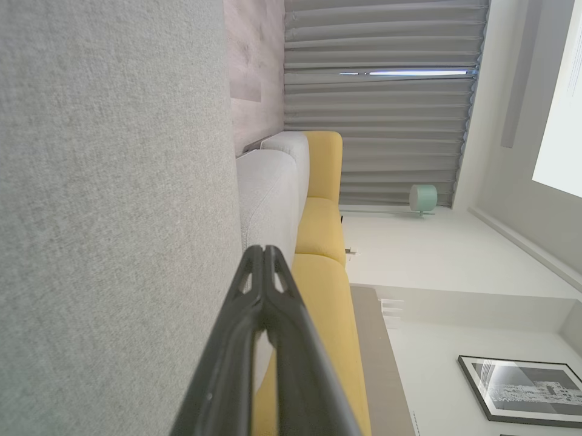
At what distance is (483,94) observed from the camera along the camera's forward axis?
3278 mm

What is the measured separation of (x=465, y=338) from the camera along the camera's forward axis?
1.97 meters

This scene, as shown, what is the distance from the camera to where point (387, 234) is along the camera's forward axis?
2931 millimetres

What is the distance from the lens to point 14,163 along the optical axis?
0.09m

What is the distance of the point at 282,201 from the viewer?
100.9cm

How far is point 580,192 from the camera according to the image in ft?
7.55

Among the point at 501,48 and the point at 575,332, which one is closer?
the point at 575,332

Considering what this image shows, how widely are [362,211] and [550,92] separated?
1.92 meters

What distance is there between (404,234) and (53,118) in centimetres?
310.3

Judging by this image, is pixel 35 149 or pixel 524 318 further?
pixel 524 318

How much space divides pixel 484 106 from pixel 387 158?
42.16 inches

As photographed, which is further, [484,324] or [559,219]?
[559,219]

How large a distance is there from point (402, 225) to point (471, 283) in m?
1.12

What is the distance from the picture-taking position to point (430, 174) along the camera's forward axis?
367.0cm

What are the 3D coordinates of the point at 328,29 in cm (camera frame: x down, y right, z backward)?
(-201.2, 39.7, -325.2)

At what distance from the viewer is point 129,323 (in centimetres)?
15.1

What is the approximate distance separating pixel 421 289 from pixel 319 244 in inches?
29.94

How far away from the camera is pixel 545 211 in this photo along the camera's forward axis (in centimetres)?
260.8

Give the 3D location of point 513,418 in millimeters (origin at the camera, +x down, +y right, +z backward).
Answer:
(958, 1060, -1418)

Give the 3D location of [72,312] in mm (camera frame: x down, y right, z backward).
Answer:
(40, -93, -114)

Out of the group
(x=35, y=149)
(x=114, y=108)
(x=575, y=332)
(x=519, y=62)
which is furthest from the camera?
(x=519, y=62)

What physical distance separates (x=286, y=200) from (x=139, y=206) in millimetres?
942

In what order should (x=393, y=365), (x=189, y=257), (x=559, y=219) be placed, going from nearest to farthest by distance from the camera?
(x=189, y=257)
(x=393, y=365)
(x=559, y=219)
